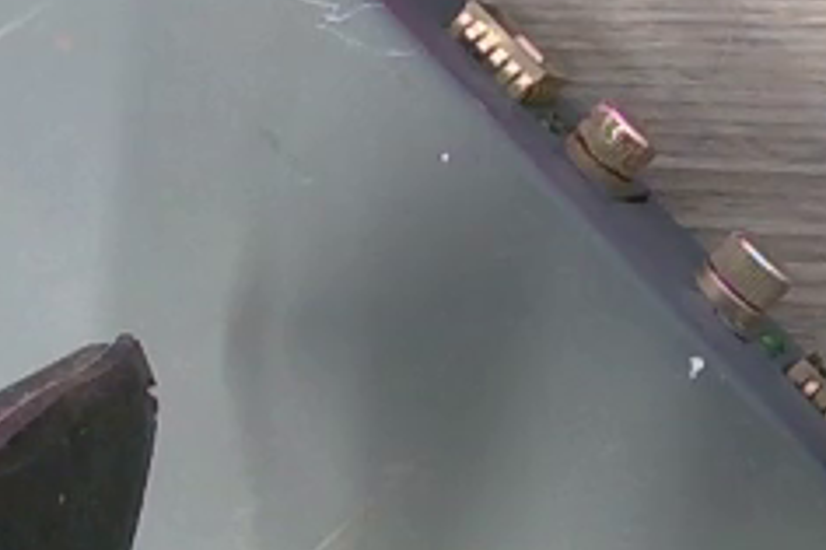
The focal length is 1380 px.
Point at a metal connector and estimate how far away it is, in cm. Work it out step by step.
Position in the image: (505, 50)
Edges: (464, 4), (547, 99)
Apparent span = √((547 - 464)² + (99 - 4)²) = 126 px
Physical span ≈ 1.7 cm
Distance = focal length · physical span / apparent span = 1380 · 1.7 / 126 = 18.6 cm
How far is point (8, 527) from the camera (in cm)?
11.2
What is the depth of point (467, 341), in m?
0.158
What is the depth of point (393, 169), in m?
0.159
